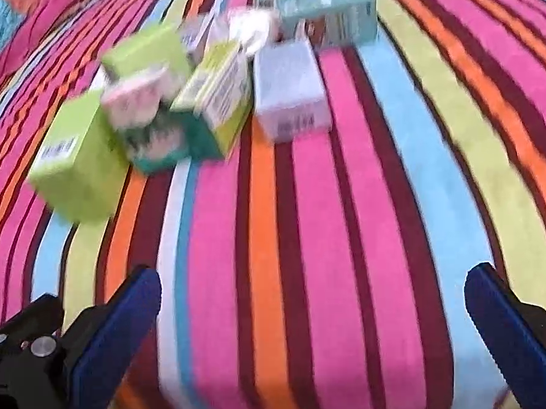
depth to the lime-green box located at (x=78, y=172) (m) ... 0.203
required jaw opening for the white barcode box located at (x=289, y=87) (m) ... 0.047
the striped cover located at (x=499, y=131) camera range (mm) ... 233
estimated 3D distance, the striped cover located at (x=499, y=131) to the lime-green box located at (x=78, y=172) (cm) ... 27.7
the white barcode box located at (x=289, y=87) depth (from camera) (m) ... 0.251
